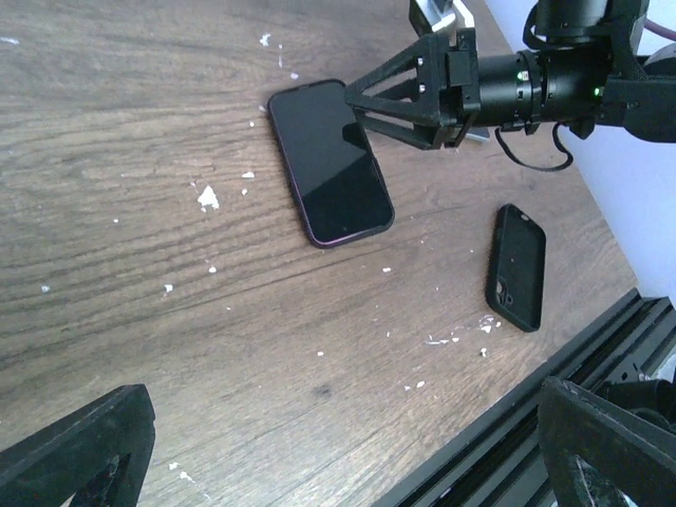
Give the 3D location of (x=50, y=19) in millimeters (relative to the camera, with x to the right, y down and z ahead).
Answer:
(-216, -176, 303)

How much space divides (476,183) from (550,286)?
6.22 inches

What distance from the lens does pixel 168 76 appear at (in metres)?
0.34

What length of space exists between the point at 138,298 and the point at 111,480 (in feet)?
0.67

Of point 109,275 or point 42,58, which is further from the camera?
point 42,58

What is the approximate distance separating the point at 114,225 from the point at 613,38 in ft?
1.20

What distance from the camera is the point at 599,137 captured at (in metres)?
0.68

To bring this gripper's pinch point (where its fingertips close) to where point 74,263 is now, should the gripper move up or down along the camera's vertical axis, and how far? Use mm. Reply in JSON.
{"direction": "up", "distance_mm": 31}

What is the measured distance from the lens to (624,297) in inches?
24.05

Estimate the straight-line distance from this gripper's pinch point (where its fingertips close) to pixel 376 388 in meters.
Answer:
0.25

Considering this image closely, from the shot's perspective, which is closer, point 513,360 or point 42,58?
point 42,58

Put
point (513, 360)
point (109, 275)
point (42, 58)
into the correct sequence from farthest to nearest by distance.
point (513, 360)
point (42, 58)
point (109, 275)

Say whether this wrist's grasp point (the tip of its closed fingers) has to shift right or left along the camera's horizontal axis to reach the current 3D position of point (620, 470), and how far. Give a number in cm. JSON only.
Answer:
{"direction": "right", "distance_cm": 4.5}

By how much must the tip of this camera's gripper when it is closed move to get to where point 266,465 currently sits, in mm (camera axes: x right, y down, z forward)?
(-50, 102, 174)

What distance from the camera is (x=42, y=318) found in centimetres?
23.5

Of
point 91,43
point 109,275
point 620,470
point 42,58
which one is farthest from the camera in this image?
point 91,43

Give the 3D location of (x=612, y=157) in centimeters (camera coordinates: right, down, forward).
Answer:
(44.2, -16.3, 67.2)

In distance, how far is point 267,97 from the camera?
38.4cm

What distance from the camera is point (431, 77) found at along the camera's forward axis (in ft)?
1.02

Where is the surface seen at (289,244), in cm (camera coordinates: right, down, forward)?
(-4.3, -1.0, 33.9)

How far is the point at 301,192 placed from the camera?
1.145ft

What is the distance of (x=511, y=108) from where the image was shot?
0.32m

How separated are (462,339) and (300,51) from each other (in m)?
0.34

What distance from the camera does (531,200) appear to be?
56.1cm

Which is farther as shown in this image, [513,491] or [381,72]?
[513,491]

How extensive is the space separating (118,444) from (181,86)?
1.072 ft

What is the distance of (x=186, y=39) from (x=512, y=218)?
405mm
